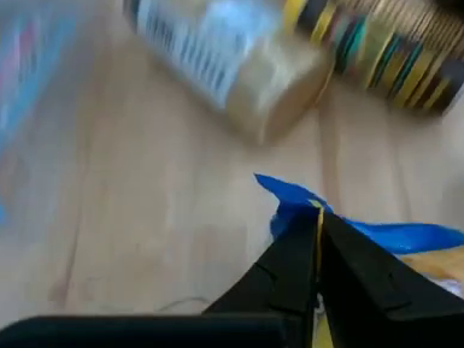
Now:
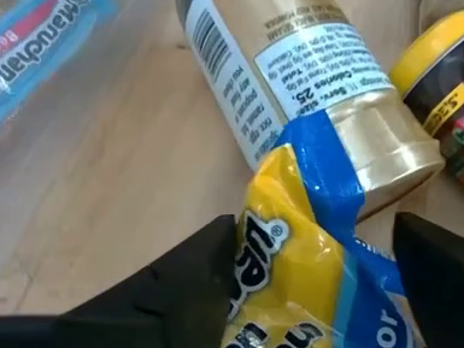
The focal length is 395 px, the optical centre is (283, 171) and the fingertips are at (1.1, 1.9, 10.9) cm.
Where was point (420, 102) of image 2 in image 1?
[308, 20]
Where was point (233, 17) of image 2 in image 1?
[177, 2]
